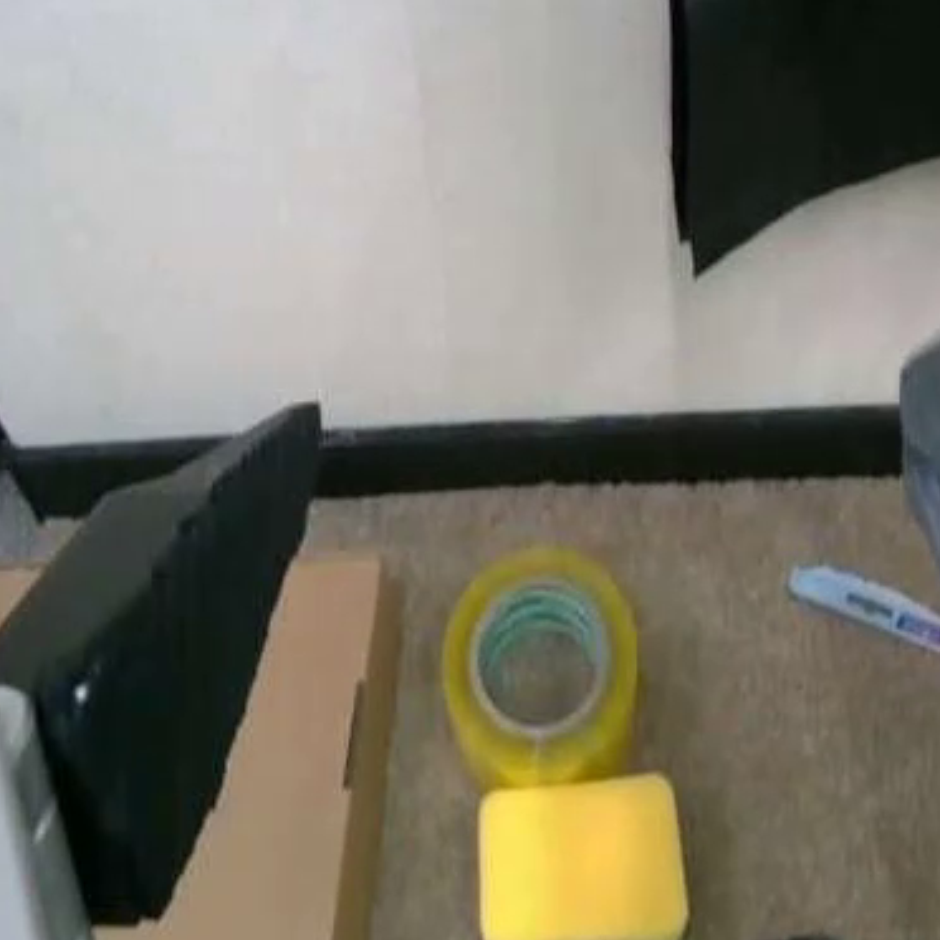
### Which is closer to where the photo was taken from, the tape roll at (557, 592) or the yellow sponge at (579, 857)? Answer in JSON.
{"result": "yellow sponge"}

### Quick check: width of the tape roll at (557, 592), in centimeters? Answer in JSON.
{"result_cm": 11.7}

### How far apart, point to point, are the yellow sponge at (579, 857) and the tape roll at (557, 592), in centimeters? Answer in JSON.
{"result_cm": 12.7}

